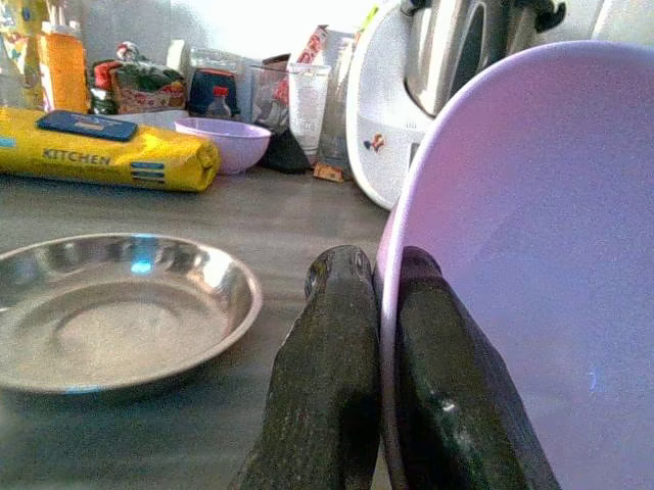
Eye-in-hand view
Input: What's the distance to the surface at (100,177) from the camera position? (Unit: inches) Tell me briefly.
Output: In camera coordinates, the surface at (100,177) has a depth of 16.9 inches.
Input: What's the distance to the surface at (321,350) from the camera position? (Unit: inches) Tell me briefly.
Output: In camera coordinates, the surface at (321,350) has a depth of 2.4 inches.
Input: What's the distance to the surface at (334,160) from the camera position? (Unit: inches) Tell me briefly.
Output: In camera coordinates, the surface at (334,160) has a depth of 28.0 inches.
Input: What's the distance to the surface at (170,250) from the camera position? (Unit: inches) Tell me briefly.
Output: In camera coordinates, the surface at (170,250) has a depth of 11.2 inches.
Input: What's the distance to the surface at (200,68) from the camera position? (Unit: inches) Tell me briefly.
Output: In camera coordinates, the surface at (200,68) has a depth of 26.2 inches.
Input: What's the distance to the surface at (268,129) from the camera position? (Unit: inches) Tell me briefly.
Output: In camera coordinates, the surface at (268,129) has a depth of 25.6 inches.
